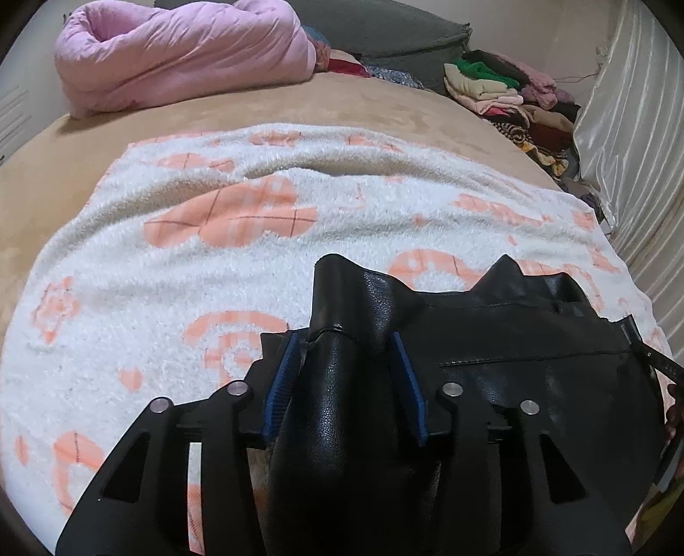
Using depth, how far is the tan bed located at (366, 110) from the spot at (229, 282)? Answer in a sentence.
The straight-line distance between the tan bed located at (366, 110) and the spot at (229, 282) is 0.583 meters.

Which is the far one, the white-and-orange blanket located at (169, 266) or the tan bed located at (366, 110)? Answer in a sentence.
In this photo, of the white-and-orange blanket located at (169, 266) and the tan bed located at (366, 110), the more distant one is the tan bed.

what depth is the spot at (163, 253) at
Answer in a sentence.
The estimated depth of the spot at (163, 253) from the camera is 0.168 meters.

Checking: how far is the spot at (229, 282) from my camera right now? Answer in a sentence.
The spot at (229, 282) appears at a camera distance of 0.170 meters.

